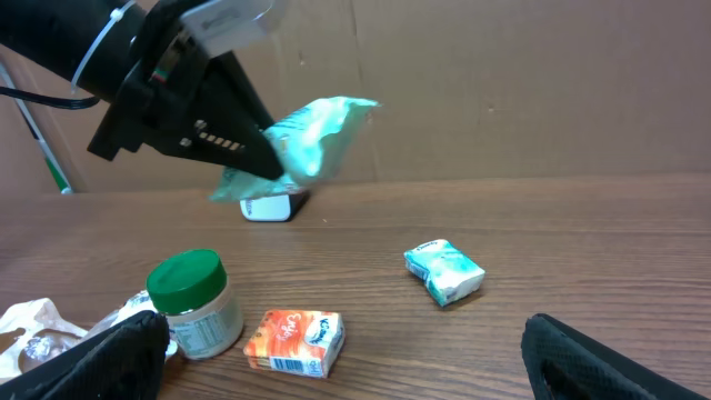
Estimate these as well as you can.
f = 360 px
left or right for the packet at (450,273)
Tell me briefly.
Right, that's it.

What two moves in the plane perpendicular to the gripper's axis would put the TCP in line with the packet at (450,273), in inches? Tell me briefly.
It's 3.7 in right and 5.5 in down.

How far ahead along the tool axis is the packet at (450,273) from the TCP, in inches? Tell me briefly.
8.4 in forward.

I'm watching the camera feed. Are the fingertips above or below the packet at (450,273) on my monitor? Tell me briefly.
The fingertips appear below the packet at (450,273) in the picture.

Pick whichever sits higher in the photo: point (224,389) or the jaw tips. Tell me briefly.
The jaw tips are higher in the photo.

